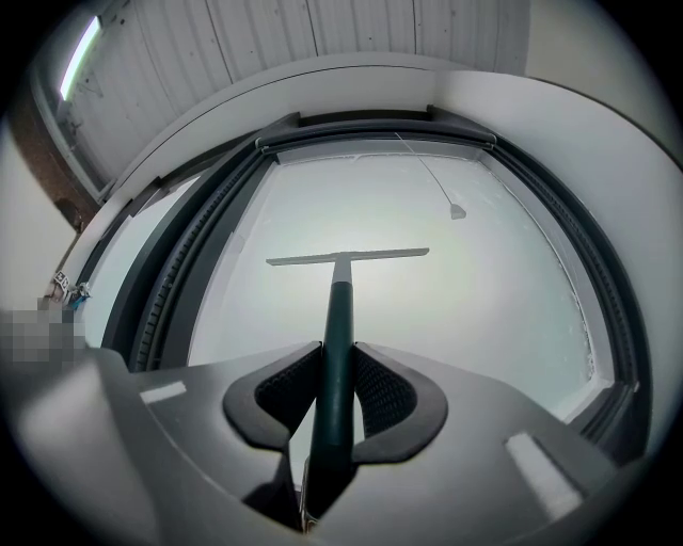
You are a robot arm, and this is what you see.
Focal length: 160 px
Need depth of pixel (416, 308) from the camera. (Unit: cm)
~19.9 centimeters.
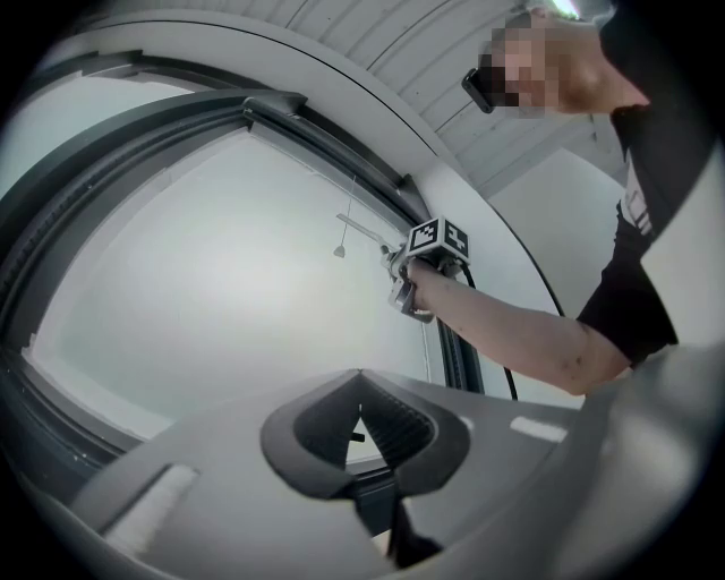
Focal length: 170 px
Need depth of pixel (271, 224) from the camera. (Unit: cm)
~31.2 centimeters.
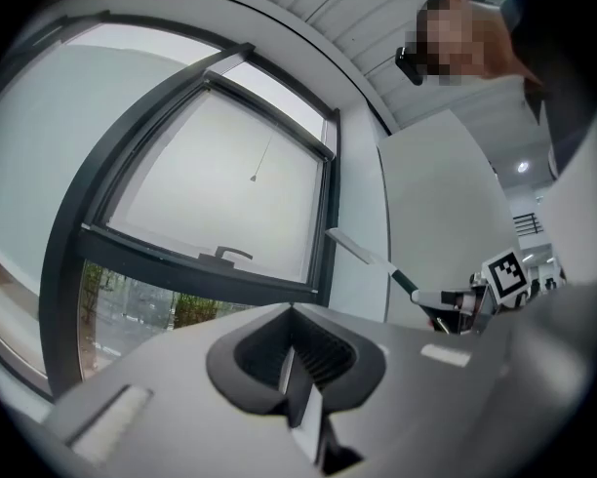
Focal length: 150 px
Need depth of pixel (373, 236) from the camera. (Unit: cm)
~54.9 centimeters.
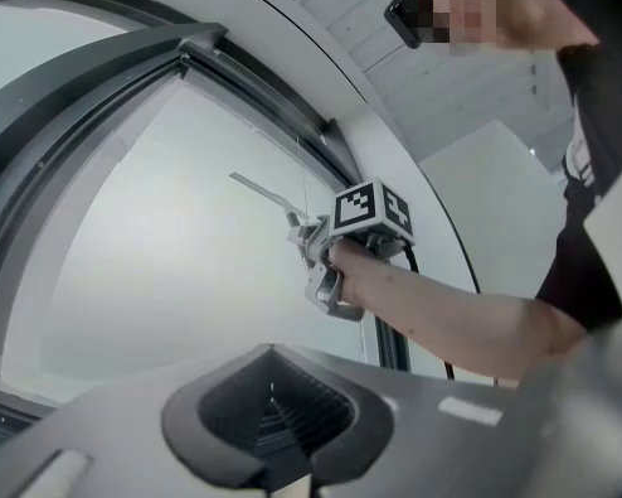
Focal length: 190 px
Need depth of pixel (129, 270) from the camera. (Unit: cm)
~17.0 centimeters.
